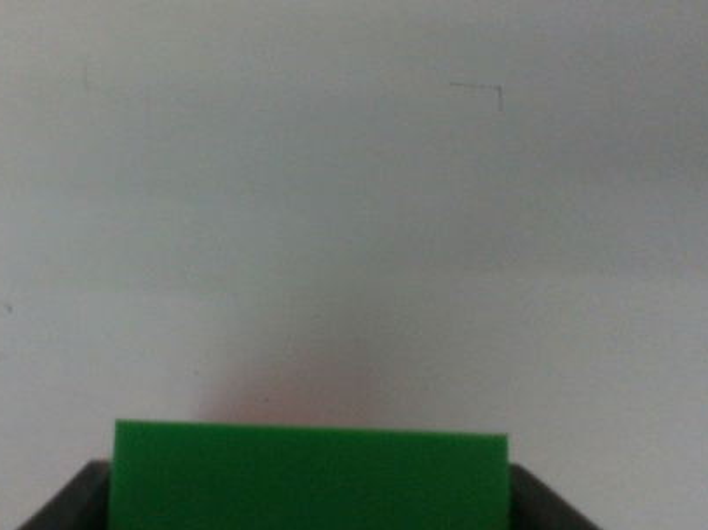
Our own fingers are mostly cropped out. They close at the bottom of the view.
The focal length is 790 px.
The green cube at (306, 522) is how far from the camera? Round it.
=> 11 cm
